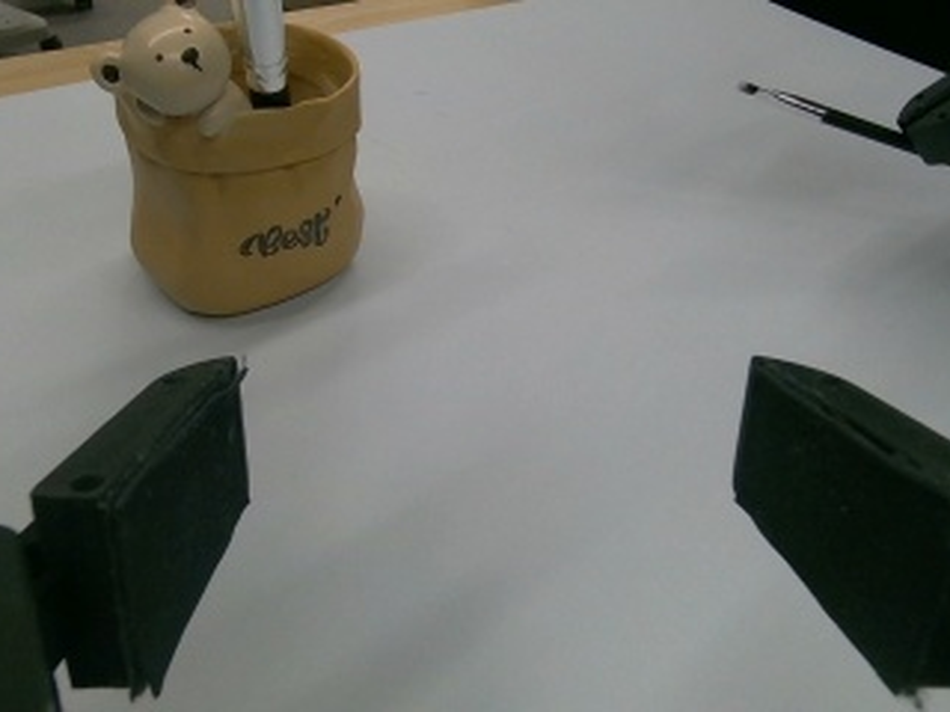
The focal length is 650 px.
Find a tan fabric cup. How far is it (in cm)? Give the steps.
Pixel: (247, 203)
Edges: (134, 185), (355, 159)
Span in the image = sqrt((355 - 134)**2 + (185 - 159)**2) = 223 px
Physical span ~ 7.3 cm
Depth = focal length * physical span / span in the image = 650 * 7.3 / 223 = 21.3 cm
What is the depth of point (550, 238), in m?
0.290
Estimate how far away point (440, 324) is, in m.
0.245
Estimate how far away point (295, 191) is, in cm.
21.0
